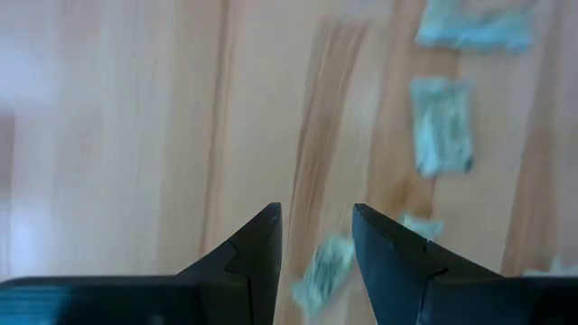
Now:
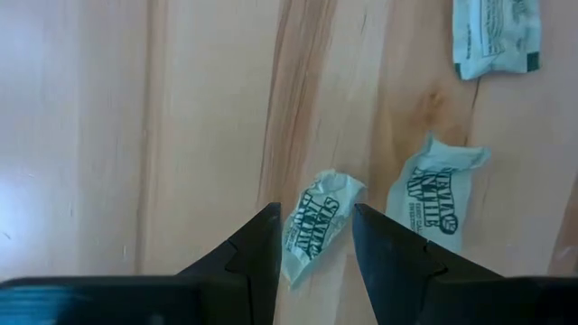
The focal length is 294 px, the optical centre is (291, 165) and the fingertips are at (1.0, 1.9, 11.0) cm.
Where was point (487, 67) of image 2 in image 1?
[438, 169]
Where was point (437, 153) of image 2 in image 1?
[409, 223]
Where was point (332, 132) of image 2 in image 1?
[338, 206]
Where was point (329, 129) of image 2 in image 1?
[335, 204]
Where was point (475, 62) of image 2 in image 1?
[430, 164]
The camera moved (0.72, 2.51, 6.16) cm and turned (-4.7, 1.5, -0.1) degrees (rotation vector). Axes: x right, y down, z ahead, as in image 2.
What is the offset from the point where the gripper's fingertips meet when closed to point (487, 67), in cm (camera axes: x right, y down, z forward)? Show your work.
Same point in image 1: (438, 169)
Lens distortion: small
Corrected for the turn = (438, 169) rotated by (4.7, -1.5, 0.1) degrees = (429, 145)
Shift in y = 145 - 67 = 78 px
Pixels from centre = 145 - 165 = -20 px
Depth = (focal length * move down - pixels from centre * move ahead) / shift = (294 * 2.51 - (-20) * 6.16) / 78 = (737.94 - (-123.2)) / 78 = 861.14 / 78 = 11.0 cm
Right of the camera = (x - centre x) * depth / focal length = (487 - 291) * 11.0 / 294 = 7.3 cm
Down from the camera = (y - centre y) * depth / focal length = (67 - 165) * 11.0 / 294 = -3.7 cm
Offset = (right, down, depth) - fingertips = (7.3, -3.7, 11.0) - (1.0, 1.9, 11.0) = (6.3, -5.6, 0.0) cm
Would the fingertips close on that exact spot? no
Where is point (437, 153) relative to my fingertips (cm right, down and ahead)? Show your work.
Same point in image 1: (409, 223)
Lens distortion: small
Corrected for the turn = (409, 223) rotated by (4.7, -1.5, 0.1) degrees = (399, 198)
Shift in y = 198 - 153 = 45 px
Pixels from centre = 198 - 165 = 33 px
Depth = (focal length * move down - pixels from centre * move ahead) / shift = (294 * 2.51 - 33 * 6.16) / 45 = (737.94 - 203.28) / 45 = 534.66 / 45 = 11.9 cm
Right of the camera = (x - centre x) * depth / focal length = (437 - 291) * 11.9 / 294 = 5.9 cm
Down from the camera = (y - centre y) * depth / focal length = (153 - 165) * 11.9 / 294 = -0.5 cm
Offset = (right, down, depth) - fingertips = (5.9, -0.5, 11.9) - (1.0, 1.9, 11.0) = (4.9, -2.4, 0.9) cm
Would the fingertips close on that exact spot? no
